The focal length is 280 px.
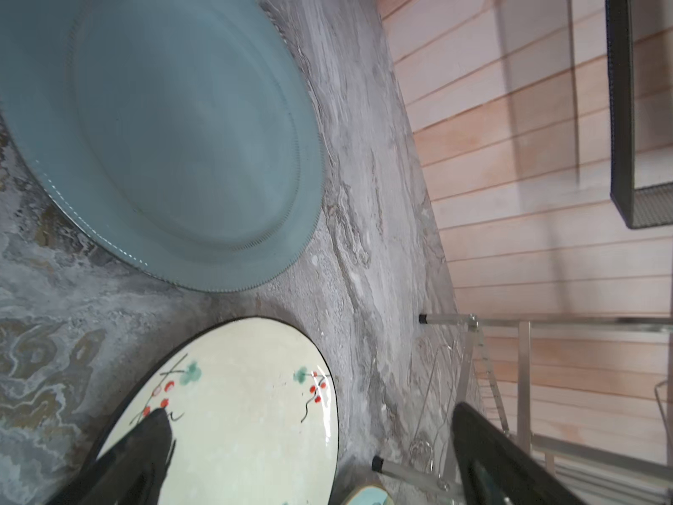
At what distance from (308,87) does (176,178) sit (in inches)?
7.71

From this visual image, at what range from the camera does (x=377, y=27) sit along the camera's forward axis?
0.465 metres

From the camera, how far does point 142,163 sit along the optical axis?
16.0 cm

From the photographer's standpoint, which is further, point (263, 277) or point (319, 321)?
point (319, 321)

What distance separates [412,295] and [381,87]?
0.312 metres

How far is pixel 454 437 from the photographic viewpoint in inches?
3.83

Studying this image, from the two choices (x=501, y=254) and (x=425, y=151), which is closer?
(x=425, y=151)

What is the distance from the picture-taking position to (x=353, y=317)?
1.088 feet

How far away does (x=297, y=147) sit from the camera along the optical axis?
26.6cm

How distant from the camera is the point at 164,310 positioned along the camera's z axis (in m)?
0.165

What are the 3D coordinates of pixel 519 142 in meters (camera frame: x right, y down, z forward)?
(0.305, -0.173, 0.511)

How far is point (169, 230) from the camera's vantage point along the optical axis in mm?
163

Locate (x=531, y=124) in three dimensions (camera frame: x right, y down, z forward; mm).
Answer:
(312, -193, 492)

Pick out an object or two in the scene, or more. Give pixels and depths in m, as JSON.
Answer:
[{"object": "grey-blue plate", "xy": [159, 139], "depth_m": 0.170}, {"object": "cream plate", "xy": [247, 415], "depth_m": 0.197}]

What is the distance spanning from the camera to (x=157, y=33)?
0.561ft

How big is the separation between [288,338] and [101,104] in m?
0.185

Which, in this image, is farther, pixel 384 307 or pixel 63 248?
pixel 384 307

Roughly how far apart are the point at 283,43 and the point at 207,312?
0.227 meters
